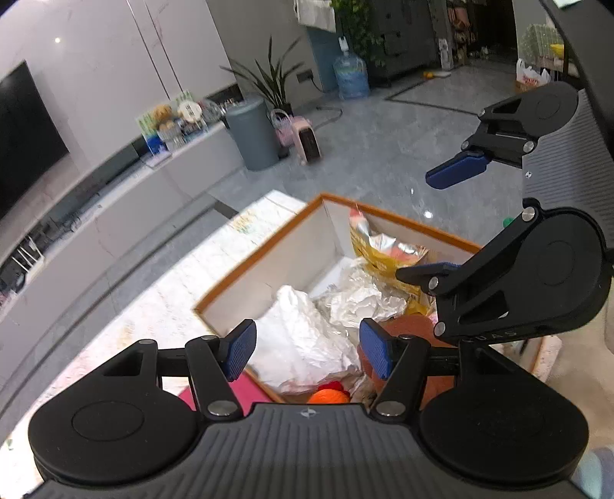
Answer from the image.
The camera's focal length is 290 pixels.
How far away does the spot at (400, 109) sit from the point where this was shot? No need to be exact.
Around 177 cm.
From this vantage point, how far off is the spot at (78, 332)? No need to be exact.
Somewhere near 111 cm.
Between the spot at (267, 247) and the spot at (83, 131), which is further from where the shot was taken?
The spot at (83, 131) is more distant.
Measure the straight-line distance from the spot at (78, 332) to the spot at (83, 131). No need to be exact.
I get 112 cm.
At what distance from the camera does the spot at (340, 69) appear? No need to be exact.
I'd estimate 196 cm.
